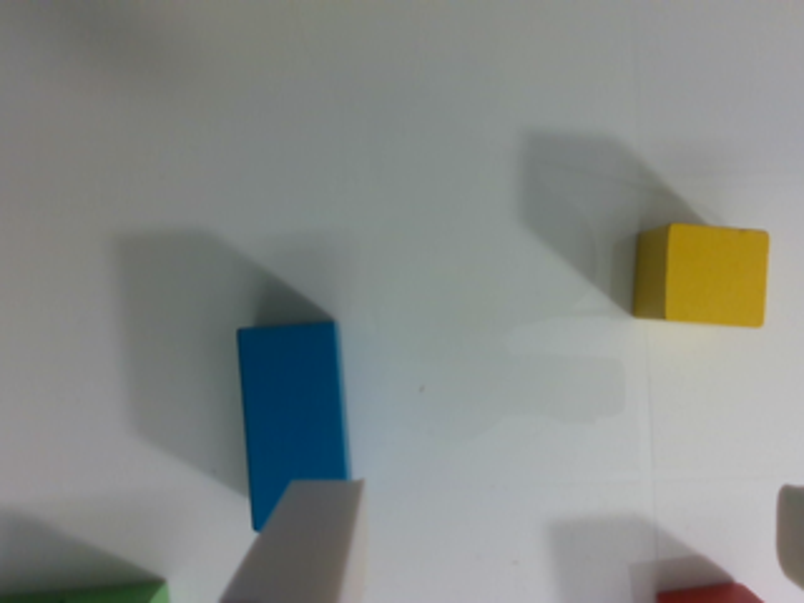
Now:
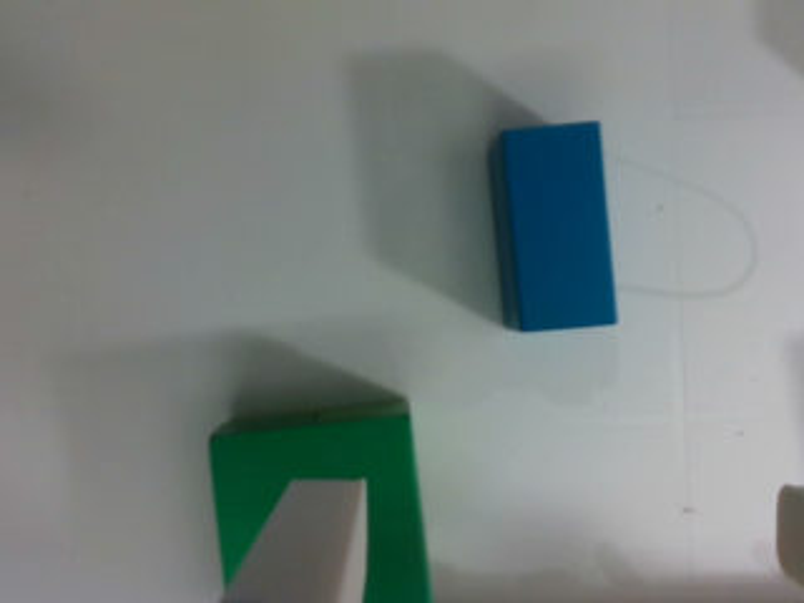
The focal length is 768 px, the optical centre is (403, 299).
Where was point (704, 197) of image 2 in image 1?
[465, 377]
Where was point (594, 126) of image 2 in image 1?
[329, 325]
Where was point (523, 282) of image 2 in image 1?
[257, 479]
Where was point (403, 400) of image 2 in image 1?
[156, 584]
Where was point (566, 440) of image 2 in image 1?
out of view
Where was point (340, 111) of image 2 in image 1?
[104, 289]
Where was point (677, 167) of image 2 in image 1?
[438, 347]
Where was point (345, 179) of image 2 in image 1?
[108, 356]
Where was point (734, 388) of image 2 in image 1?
[497, 570]
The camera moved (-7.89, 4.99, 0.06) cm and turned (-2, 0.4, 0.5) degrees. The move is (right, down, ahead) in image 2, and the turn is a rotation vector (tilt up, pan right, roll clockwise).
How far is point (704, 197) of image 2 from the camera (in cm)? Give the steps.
Match in image 1: (465, 377)
Lens distortion: small
With the camera's turn undone = (465, 377) rotated by (2, -0.4, -0.5) degrees = (460, 349)
Shift in x = 460 - 704 = -244 px
Pixels from centre = 460 - 403 = 57 px
Depth = (focal length * move right - pixels from centre * move ahead) / shift = (768 * (-7.89) - 57 * 0.06) / (-244) = (-6059.52 - 3.42) / (-244) = -6062.94 / (-244) = 24.8 cm
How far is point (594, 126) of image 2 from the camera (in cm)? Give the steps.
Match in image 1: (329, 325)
Lens distortion: small
With the camera's turn undone = (329, 325) rotated by (2, -0.4, -0.5) degrees = (324, 299)
Shift in x = 324 - 594 = -270 px
Pixels from centre = 324 - 403 = -79 px
Depth = (focal length * move right - pixels from centre * move ahead) / shift = (768 * (-7.89) - (-79) * 0.06) / (-270) = (-6059.52 - (-4.74)) / (-270) = -6054.78 / (-270) = 22.4 cm
